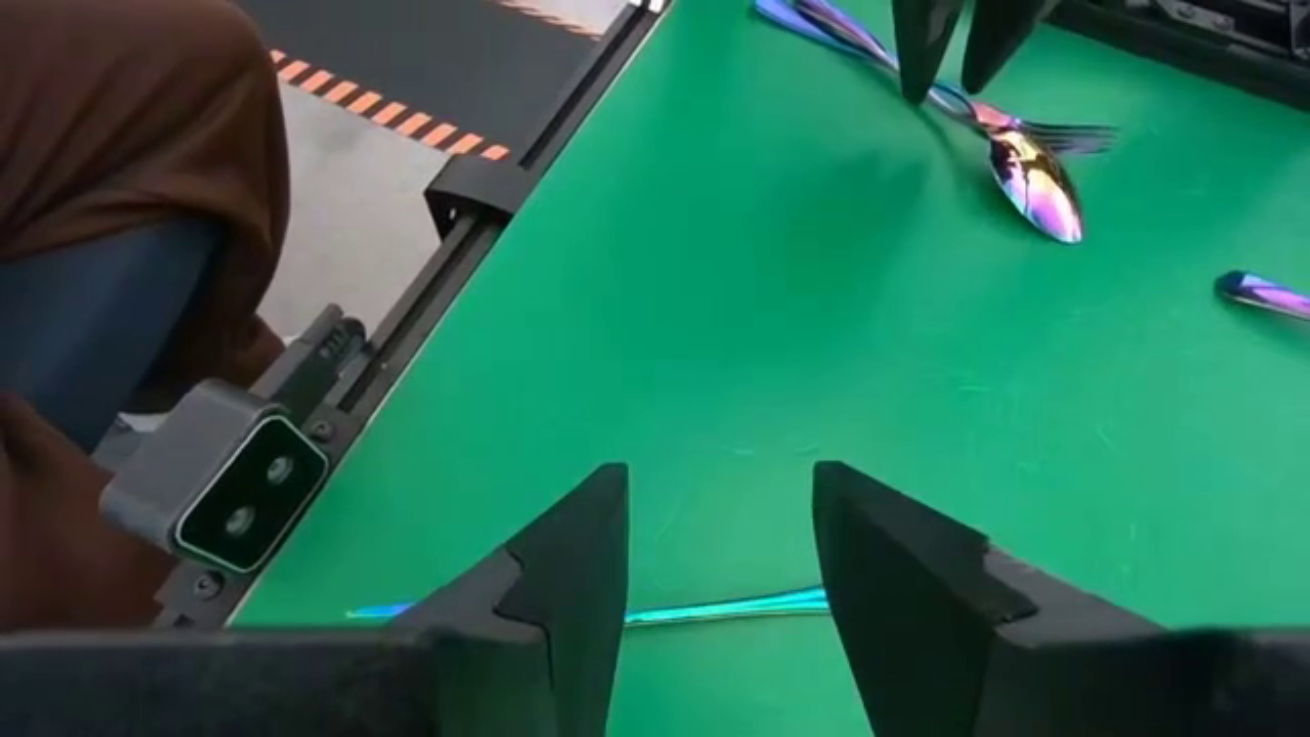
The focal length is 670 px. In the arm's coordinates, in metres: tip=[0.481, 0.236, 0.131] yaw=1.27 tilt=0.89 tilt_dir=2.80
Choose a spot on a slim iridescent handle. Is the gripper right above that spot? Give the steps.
Slim iridescent handle: pixel (699, 613)
Going straight down, the gripper lands at: (670, 619)
Gap right in the image ≈ 0.010 m
Gap up in the image ≈ 0.002 m
Image right, in the arm's axes = (cos(yaw), sin(yaw)) = (cos(1.27), sin(1.27)) = (0.296, 0.955)
Image up, in the arm's axes = (-sin(yaw), cos(yaw)) = (-0.955, 0.296)
Move = gap right × image right + gap up × image up = 0.010 × (0.296, 0.955) + 0.002 × (-0.955, 0.296) = (0.001, 0.010) m
Goal = tip + move = (0.481, 0.236) + (0.001, 0.010) = (0.482, 0.246) m
Distance to move = √(0.001² + 0.010²) = 0.010 m
Lined up (within 0.02 m)? 0.010 < 0.02, so yes
